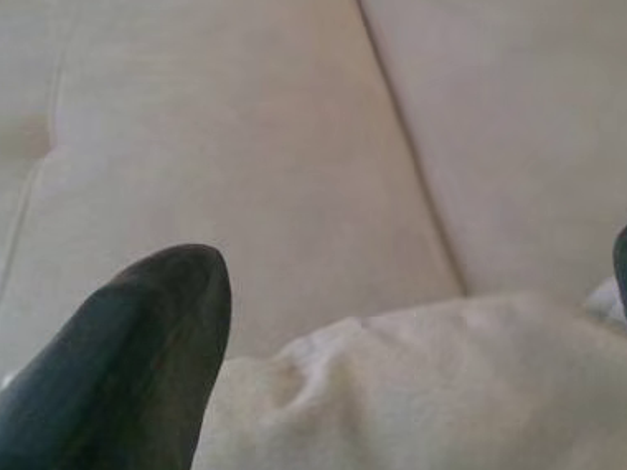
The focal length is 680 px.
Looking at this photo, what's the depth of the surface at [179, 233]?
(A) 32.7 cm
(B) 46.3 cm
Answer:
(B) 46.3 cm
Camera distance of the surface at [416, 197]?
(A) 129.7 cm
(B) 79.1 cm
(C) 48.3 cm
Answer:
(C) 48.3 cm
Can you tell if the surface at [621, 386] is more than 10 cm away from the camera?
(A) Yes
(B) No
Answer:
(A) Yes
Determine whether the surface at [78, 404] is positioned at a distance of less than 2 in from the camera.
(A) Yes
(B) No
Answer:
(B) No
